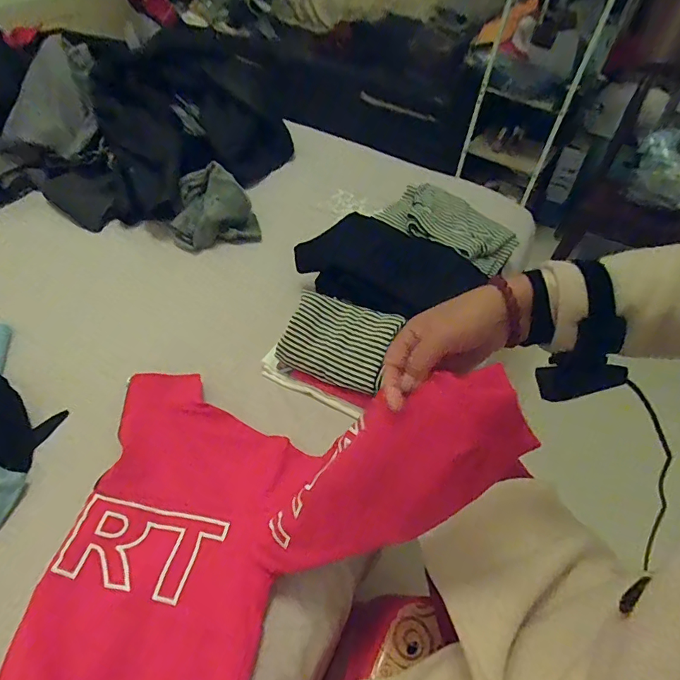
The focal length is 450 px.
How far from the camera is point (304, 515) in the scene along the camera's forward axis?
471 millimetres

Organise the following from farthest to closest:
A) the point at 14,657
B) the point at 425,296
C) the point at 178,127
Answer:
the point at 178,127 → the point at 425,296 → the point at 14,657

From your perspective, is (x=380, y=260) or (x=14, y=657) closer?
(x=14, y=657)

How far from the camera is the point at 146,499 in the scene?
592 millimetres

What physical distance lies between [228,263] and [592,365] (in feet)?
2.383

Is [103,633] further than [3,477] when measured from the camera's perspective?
No

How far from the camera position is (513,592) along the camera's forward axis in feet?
1.465

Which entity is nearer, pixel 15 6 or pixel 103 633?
pixel 103 633

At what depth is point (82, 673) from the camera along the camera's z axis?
465mm

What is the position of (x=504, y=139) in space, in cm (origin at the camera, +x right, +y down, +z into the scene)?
(65.0, -79.5, 177.9)

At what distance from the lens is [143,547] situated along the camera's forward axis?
0.559 meters

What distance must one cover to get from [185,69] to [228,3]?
1328 mm

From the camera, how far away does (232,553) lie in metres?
0.551

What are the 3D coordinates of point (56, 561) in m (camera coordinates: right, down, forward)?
(-0.339, 0.265, 0.536)

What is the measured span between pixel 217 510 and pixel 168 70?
95.4cm

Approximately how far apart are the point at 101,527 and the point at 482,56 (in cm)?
173.4

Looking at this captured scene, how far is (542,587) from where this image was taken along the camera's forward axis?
0.454m

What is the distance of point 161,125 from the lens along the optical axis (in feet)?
3.208

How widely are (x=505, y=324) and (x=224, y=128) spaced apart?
0.976 meters

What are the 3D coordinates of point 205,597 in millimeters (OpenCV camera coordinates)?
(-157, 301, 524)

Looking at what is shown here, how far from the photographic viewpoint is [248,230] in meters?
0.936

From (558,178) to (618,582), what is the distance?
1965 mm

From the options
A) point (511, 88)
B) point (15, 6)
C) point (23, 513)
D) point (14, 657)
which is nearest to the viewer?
point (14, 657)
